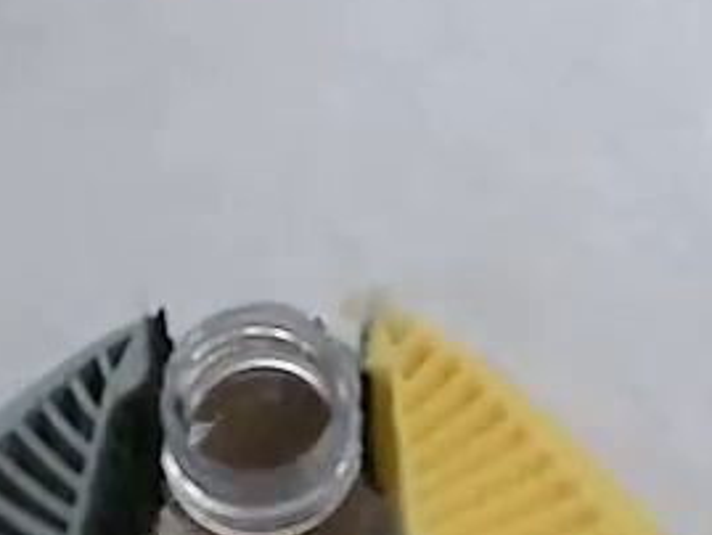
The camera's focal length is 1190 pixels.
Measured from the camera, pixel column 567, row 46 is 309 mm away.
Measured from the camera, pixel column 348, row 131 is 300 mm away.
Measured from the camera, pixel column 213, row 297 is 280 mm away.
Measured from the camera, pixel column 86, row 207 is 293 mm away.
